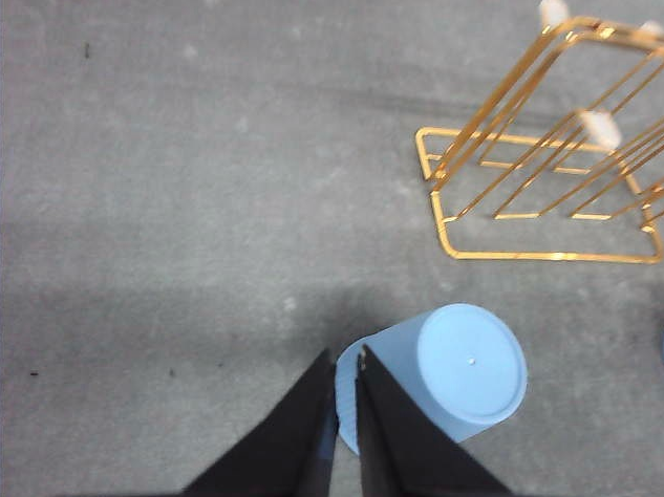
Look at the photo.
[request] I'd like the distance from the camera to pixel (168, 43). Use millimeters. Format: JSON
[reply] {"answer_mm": 407}
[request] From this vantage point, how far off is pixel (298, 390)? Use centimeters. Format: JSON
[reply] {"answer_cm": 10.0}
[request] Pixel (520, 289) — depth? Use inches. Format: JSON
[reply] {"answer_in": 15.3}
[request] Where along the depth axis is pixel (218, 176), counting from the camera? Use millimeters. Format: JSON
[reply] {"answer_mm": 363}
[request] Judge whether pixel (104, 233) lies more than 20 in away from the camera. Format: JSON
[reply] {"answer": false}
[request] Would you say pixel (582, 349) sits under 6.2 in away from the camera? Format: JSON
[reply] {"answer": false}
